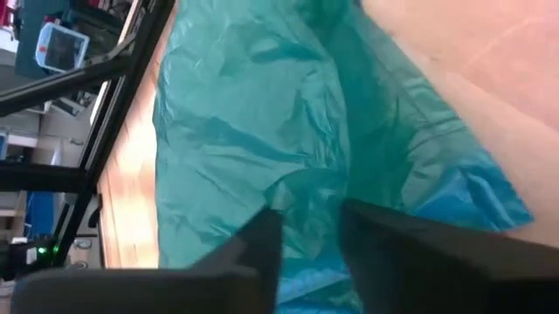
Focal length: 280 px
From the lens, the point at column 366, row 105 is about 0.14 meters away.
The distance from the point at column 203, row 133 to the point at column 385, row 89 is 0.11 meters.
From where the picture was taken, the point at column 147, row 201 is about 0.32 meters away.
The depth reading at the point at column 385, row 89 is 0.13 meters.
